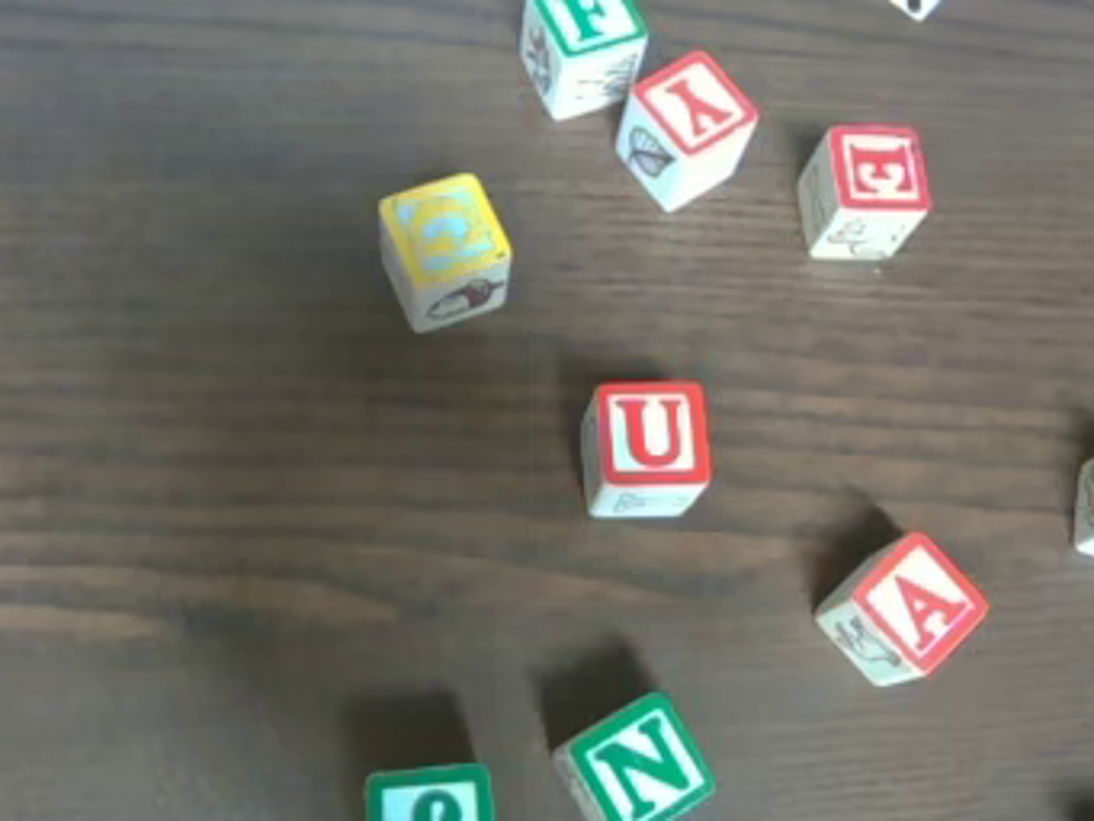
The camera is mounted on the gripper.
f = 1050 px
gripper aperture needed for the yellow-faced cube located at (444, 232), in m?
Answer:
It measures about 0.034 metres.
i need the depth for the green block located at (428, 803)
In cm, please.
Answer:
25.3 centimetres.
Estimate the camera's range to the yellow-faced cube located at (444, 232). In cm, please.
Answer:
Close to 29.6 centimetres.
